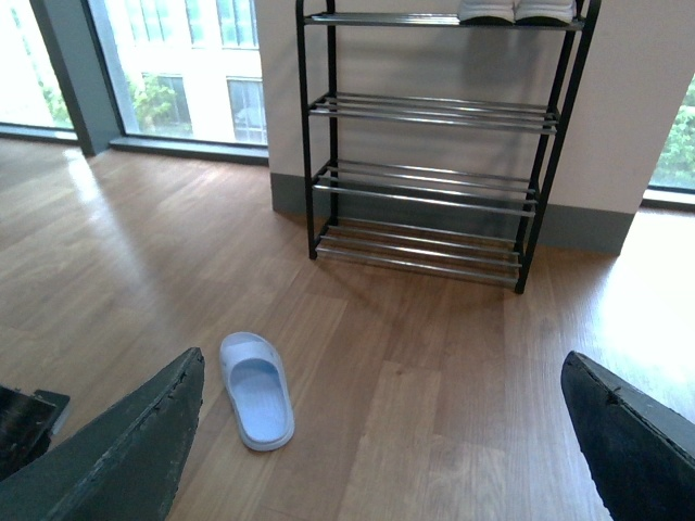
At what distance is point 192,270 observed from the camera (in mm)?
1043

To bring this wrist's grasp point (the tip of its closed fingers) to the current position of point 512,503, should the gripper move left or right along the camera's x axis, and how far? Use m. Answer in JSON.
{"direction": "right", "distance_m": 0.216}

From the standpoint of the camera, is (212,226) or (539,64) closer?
(539,64)

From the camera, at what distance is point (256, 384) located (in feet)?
2.465

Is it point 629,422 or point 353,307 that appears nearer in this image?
point 629,422

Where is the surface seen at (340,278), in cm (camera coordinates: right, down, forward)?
(-1.7, 3.0, 102.0)

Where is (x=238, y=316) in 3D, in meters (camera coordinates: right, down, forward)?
(-0.228, 0.106, 0.903)

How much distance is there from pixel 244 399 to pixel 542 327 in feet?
1.954

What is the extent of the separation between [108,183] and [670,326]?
1663mm

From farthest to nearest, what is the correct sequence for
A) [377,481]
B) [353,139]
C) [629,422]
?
[353,139]
[377,481]
[629,422]

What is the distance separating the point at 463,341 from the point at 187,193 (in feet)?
3.382

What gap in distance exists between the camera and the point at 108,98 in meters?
1.763

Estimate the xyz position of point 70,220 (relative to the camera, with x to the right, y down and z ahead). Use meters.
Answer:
(-0.812, -0.131, 1.254)

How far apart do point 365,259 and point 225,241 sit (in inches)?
15.18

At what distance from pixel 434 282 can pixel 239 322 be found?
44.9 cm

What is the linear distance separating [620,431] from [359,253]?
103.5 centimetres

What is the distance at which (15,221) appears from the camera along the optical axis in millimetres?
1250

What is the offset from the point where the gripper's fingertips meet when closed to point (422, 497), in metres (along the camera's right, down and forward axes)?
(0.096, 0.297, 0.490)

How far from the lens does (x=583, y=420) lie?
91 millimetres

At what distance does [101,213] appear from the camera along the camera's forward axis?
1304 mm

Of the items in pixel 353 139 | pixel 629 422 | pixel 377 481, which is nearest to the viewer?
pixel 629 422

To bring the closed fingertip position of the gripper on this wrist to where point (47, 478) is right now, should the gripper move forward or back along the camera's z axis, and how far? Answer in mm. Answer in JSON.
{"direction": "back", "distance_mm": 40}

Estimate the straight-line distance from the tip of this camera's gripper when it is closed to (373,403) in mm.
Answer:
653

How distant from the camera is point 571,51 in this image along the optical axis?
889 mm

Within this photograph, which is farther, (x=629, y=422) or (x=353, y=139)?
(x=353, y=139)

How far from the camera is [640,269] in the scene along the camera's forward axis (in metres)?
1.062

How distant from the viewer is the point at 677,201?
130.7cm
